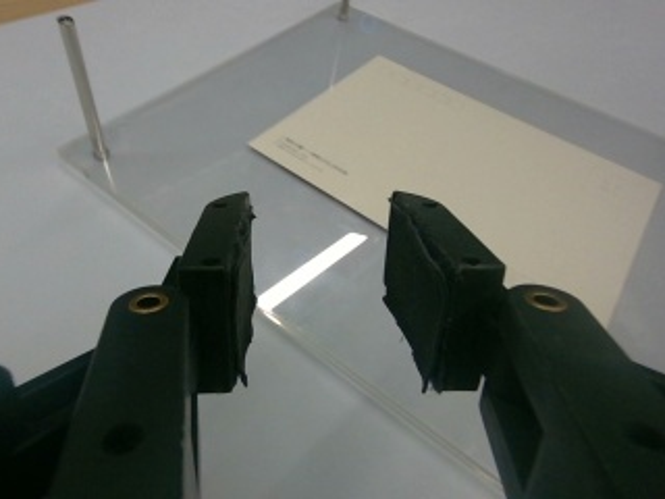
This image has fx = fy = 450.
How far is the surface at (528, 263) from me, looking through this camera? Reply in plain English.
The distance between the lens and the surface at (528, 263) is 21.2 cm.
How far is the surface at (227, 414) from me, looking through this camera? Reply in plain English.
The distance between the lens and the surface at (227, 414) is 14.9 cm.
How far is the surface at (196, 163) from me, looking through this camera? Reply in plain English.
The distance between the lens and the surface at (196, 163) is 22.2 cm.
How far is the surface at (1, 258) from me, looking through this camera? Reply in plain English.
The distance between the lens and the surface at (1, 258) is 17.2 cm.
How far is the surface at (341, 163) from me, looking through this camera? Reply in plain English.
The distance between the lens and the surface at (341, 163) is 23.7 cm.
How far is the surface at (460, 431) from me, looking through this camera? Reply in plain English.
The distance between the lens and the surface at (460, 431) is 15.8 cm.
